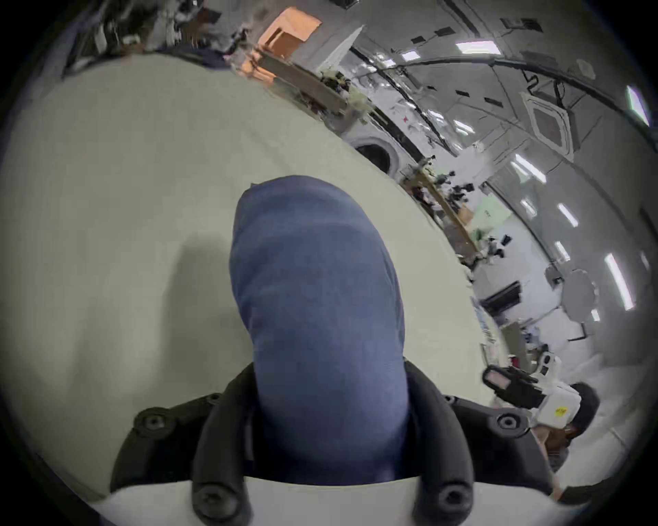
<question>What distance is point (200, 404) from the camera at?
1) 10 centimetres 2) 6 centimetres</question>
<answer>2</answer>
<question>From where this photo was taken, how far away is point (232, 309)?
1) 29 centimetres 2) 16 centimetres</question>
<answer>2</answer>
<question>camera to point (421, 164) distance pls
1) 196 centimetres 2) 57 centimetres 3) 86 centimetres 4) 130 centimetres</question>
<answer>4</answer>
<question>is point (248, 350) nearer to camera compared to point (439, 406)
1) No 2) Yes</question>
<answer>1</answer>
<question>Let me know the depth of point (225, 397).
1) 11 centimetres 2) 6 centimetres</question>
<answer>2</answer>
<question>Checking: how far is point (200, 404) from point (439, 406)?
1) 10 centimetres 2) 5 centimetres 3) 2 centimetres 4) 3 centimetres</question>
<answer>1</answer>
